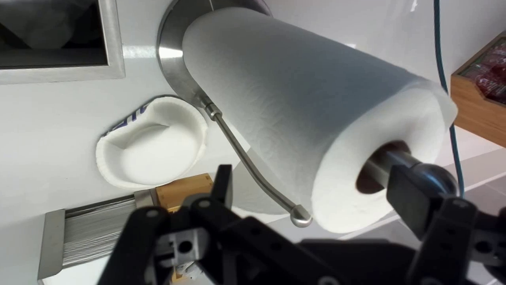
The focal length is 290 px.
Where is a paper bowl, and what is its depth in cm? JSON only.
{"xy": [158, 146], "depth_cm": 38.8}
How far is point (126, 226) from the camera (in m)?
0.10
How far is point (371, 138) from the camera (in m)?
0.16
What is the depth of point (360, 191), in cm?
17.4
